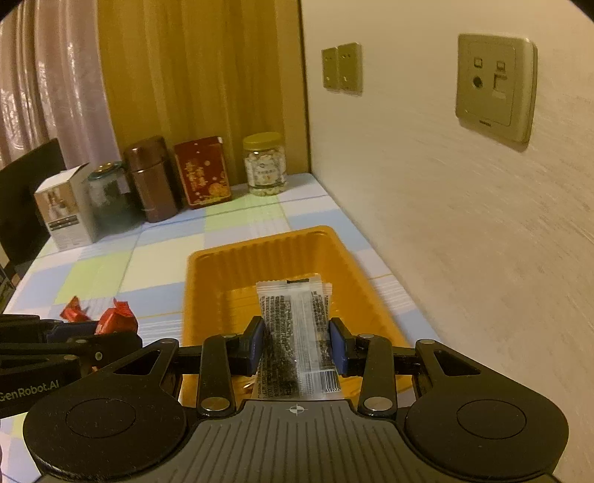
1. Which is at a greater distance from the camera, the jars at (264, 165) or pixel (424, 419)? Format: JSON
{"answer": "jars at (264, 165)"}
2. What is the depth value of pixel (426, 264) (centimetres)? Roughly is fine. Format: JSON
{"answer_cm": 33}
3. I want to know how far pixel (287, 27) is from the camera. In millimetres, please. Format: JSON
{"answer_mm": 507}
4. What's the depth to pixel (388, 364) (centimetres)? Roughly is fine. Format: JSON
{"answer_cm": 7}
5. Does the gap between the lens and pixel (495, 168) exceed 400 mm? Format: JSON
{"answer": false}
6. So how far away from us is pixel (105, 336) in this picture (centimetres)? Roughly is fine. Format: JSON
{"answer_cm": 13}
